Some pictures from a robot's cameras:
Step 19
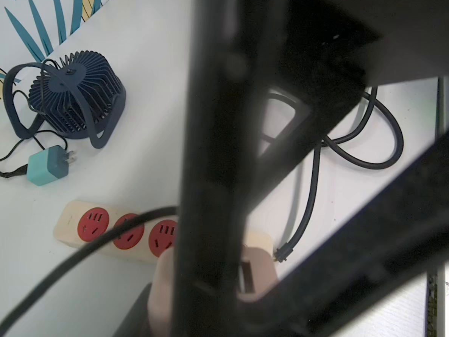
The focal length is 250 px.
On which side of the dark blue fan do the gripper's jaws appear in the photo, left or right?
Right.
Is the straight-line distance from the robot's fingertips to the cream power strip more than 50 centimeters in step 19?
No.
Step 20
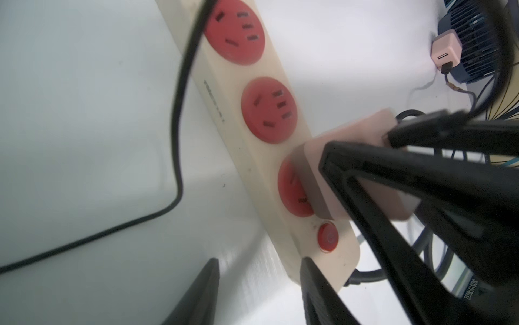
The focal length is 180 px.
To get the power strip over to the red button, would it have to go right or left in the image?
Right.
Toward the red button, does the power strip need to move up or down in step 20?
Down.
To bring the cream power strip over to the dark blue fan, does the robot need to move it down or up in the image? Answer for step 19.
Up.
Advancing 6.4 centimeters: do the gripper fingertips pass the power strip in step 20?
Yes.
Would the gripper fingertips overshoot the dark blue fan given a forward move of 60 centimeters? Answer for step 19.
Yes.
